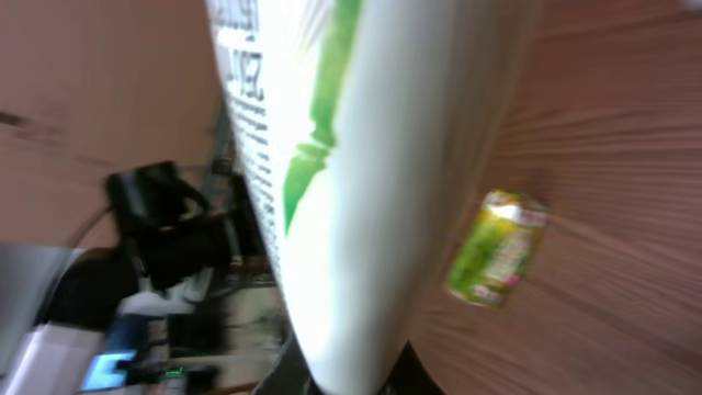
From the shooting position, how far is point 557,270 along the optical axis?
0.373 metres

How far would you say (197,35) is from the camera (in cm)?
78.3

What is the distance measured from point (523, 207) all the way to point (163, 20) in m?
0.792

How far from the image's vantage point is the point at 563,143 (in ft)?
1.302

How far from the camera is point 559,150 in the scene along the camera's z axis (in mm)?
399

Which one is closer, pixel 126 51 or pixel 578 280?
pixel 578 280

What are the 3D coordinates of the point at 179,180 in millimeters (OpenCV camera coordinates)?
(-176, -16, 370)

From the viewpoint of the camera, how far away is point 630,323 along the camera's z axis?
313 mm

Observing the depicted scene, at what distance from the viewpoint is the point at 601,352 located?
32.6 cm

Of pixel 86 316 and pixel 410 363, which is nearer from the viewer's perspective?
pixel 410 363

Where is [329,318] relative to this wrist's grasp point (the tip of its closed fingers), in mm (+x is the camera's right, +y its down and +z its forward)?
(-3, -12, -28)

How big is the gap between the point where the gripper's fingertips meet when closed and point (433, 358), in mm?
449

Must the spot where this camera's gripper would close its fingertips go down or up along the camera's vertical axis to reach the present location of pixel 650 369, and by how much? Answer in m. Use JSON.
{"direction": "down", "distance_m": 0.110}

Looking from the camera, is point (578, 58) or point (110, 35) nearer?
point (578, 58)

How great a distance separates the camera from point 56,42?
2.302 ft

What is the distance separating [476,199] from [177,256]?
37.2 centimetres

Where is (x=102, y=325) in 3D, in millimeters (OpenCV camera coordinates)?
(-233, 123, 336)

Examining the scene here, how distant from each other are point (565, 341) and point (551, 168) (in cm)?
18.5

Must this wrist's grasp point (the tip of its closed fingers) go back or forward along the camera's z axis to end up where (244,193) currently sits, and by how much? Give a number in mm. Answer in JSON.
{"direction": "forward", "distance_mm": 311}

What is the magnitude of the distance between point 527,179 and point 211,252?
0.372 meters

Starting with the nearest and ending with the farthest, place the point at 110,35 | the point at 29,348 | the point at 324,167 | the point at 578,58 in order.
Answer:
the point at 324,167 → the point at 29,348 → the point at 578,58 → the point at 110,35

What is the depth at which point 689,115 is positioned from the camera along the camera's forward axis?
0.309 metres

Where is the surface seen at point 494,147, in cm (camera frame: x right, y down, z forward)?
(19.5, -6.4, 47.4)

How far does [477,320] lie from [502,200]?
16.2 cm

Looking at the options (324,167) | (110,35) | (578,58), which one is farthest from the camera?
(110,35)

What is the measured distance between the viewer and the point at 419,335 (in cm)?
51.6

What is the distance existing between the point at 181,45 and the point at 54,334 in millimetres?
656
